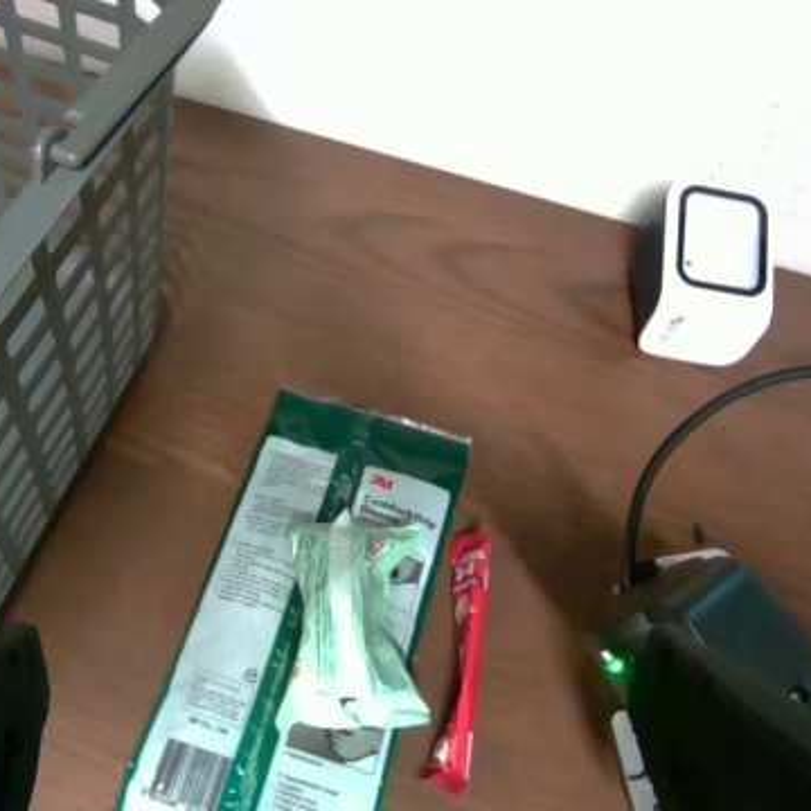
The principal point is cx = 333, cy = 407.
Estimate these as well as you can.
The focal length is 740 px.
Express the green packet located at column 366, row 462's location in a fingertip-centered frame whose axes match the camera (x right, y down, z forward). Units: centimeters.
[2.4, 0.4, 40.0]

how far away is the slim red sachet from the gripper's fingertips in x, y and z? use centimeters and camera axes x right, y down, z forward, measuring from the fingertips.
[6.4, 16.5, 30.4]

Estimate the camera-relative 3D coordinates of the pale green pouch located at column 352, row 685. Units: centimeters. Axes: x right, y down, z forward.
[1.1, 14.9, 39.0]

